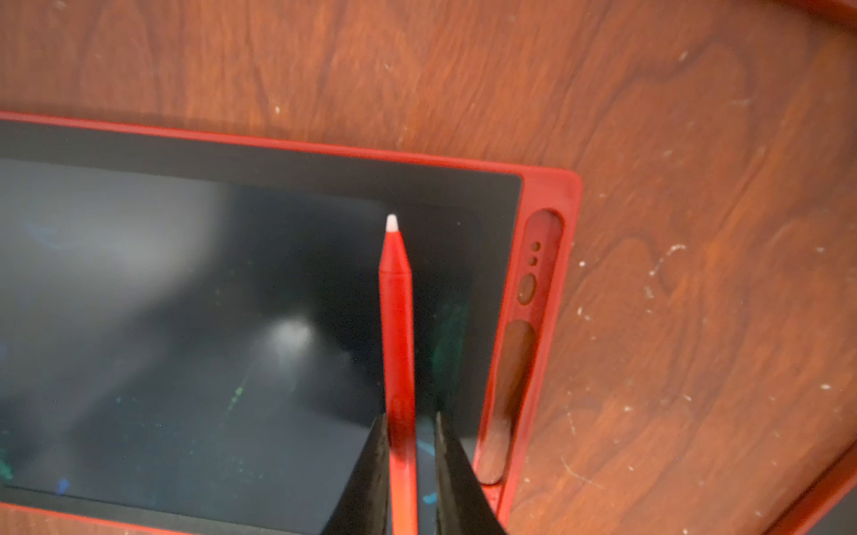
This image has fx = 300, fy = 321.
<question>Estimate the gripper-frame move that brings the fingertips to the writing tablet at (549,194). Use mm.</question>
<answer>Relative to the jaws and in their own frame, the writing tablet at (549,194) is 33 millimetres to the right, 68 millimetres up and 15 millimetres forward.</answer>
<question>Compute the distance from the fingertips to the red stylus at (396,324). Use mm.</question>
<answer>Distance from the fingertips to the red stylus at (396,324): 40 millimetres.</answer>
